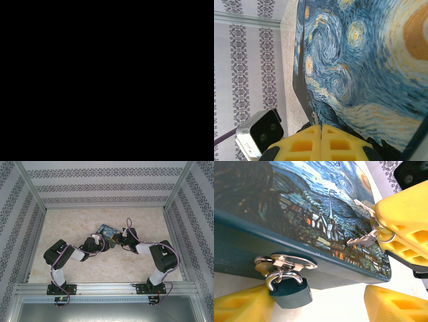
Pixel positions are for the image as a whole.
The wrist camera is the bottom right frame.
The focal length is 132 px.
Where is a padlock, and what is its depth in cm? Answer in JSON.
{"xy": [291, 290], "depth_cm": 7.8}
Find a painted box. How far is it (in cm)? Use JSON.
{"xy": [314, 211], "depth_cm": 6.8}
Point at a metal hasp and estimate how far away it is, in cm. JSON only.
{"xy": [286, 261], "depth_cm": 6.0}
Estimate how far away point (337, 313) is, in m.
0.151
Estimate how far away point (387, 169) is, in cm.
56.4
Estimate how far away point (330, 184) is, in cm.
9.1
